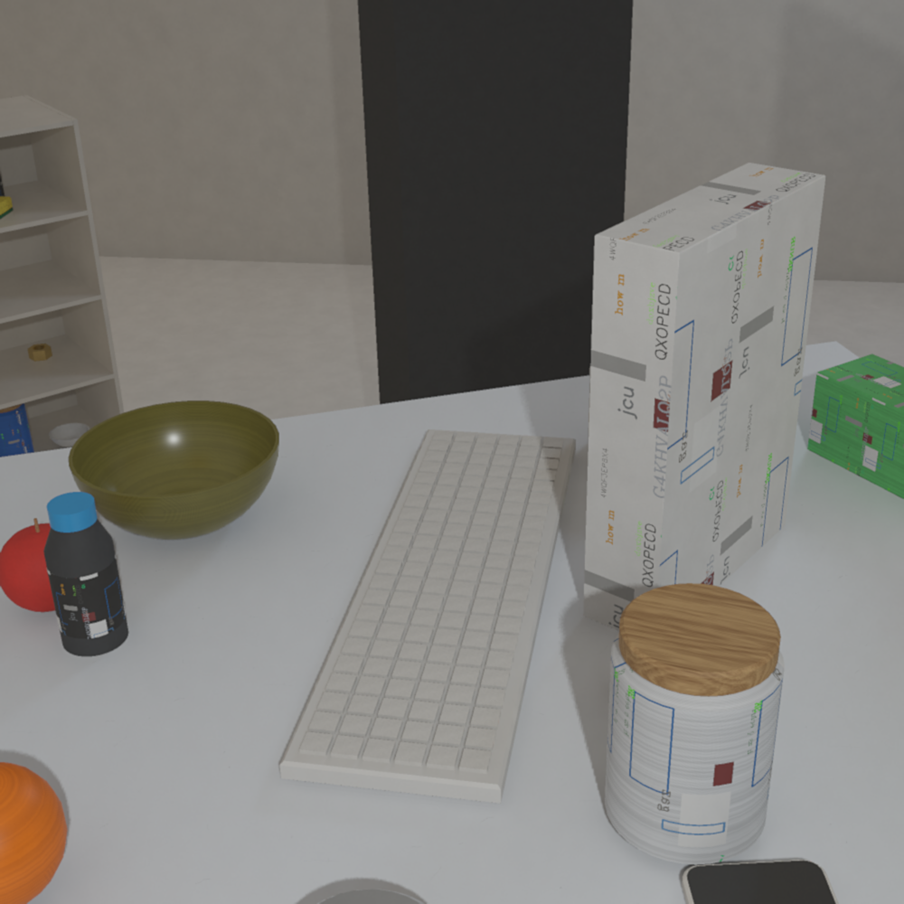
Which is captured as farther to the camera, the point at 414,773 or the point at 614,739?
the point at 414,773

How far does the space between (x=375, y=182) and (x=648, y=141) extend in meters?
1.82

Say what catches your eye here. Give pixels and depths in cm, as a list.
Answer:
- jar [692,722]: 63.1 cm
- box [696,381]: 78.9 cm

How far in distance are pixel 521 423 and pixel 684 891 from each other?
55.6 centimetres

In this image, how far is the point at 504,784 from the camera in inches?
29.01

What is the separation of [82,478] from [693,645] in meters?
0.51

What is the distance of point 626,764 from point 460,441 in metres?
0.46

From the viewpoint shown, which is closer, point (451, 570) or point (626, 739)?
point (626, 739)

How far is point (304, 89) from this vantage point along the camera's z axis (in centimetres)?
369.5

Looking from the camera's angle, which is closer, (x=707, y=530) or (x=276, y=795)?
(x=276, y=795)

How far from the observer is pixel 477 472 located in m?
1.04

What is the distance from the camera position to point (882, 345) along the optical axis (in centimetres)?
328.5

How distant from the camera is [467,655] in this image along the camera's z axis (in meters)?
0.82

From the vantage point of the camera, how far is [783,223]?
2.704 ft

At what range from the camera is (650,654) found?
63.7cm

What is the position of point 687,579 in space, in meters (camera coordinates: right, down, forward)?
(0.160, 0.086, 0.865)

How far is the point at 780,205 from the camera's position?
32.02 inches

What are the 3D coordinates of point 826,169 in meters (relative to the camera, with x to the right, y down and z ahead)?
(1.048, -0.790, 3.565)
